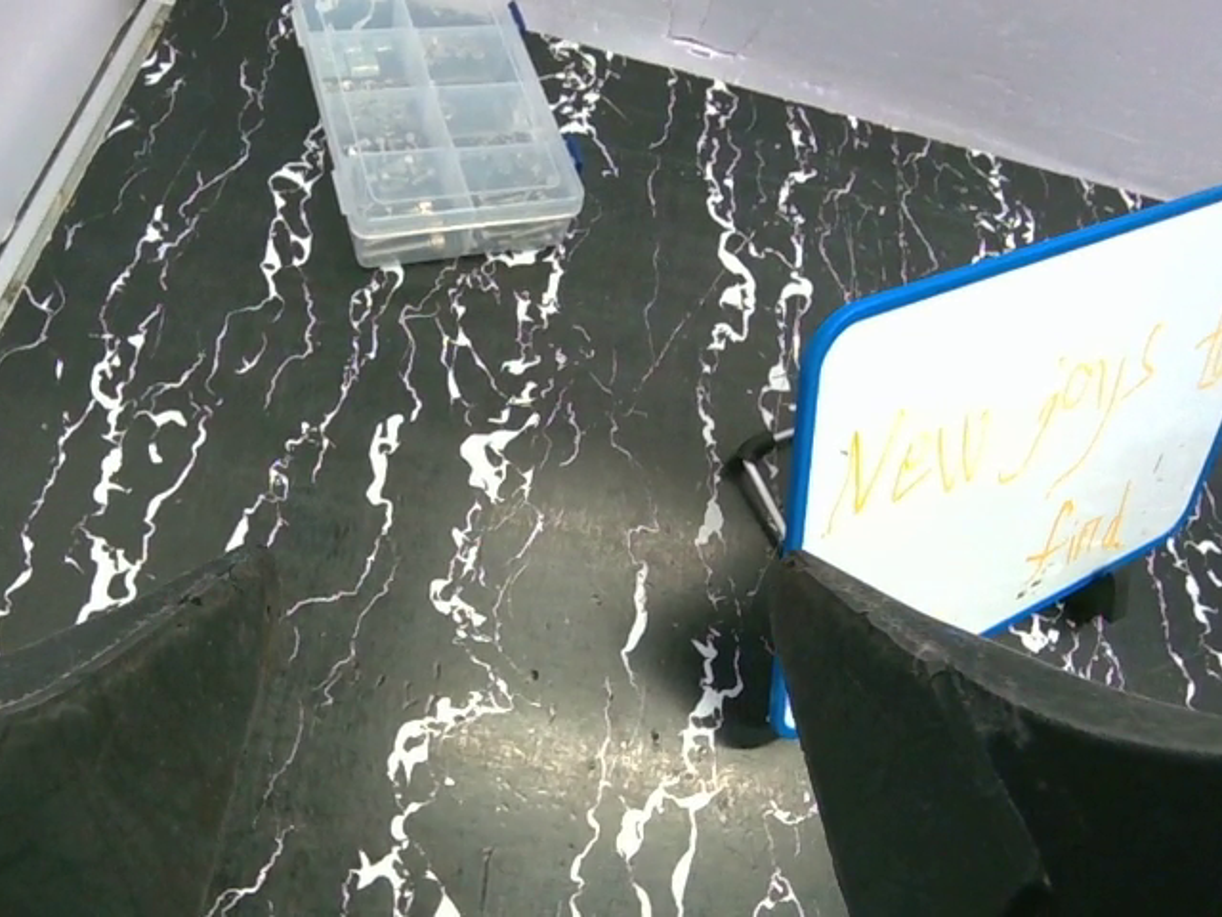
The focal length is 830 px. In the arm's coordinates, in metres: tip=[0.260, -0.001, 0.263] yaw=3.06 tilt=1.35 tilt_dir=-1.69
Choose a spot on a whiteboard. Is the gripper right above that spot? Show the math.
Whiteboard: pixel (1018, 390)
Where the gripper would land: (421, 755)
Offset right in the picture ≈ 0.219 m
Offset up in the picture ≈ 0.126 m
Picture right, in the arm's axes = (cos(yaw), sin(yaw)) = (cos(3.06), sin(3.06)) = (-0.997, 0.082)
Picture up, in the arm's axes = (-sin(yaw), cos(yaw)) = (-0.082, -0.997)
Move = offset right × picture right + offset up × picture up = 0.219 × (-0.997, 0.082) + 0.126 × (-0.082, -0.997) = (-0.229, -0.108) m
Target = tip + move = (0.260, -0.001) + (-0.229, -0.108) = (0.031, -0.109) m
Distance to move = √((-0.229)² + (-0.108)²) = 0.253 m
Lined up (within 0.02 m)? 0.253 ≥ 0.02, so no
